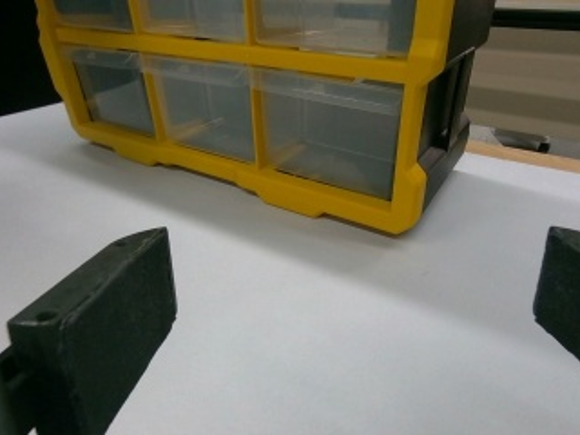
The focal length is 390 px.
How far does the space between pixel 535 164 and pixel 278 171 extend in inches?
11.50

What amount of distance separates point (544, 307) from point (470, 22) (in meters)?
0.218

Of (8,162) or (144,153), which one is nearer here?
(144,153)

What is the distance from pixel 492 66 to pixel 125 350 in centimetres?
140.6

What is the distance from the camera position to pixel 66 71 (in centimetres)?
41.6

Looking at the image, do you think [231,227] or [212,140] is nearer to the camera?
[231,227]

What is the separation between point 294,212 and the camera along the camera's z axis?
313mm

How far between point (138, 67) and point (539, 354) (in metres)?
0.358

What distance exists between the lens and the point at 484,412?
0.536 ft

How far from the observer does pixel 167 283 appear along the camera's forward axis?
9.5 cm

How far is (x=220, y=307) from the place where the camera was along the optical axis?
229 millimetres

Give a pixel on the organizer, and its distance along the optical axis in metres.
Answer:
(336,194), 0.289 metres

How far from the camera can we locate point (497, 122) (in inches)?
50.37

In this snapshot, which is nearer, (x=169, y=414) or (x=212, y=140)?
(x=169, y=414)

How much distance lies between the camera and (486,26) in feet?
0.949

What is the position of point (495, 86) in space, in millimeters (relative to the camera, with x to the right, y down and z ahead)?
(667, -427, 1224)

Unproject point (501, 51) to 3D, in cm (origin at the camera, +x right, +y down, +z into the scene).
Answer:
(65.3, -51.4, 116.7)

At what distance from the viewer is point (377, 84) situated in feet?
0.779
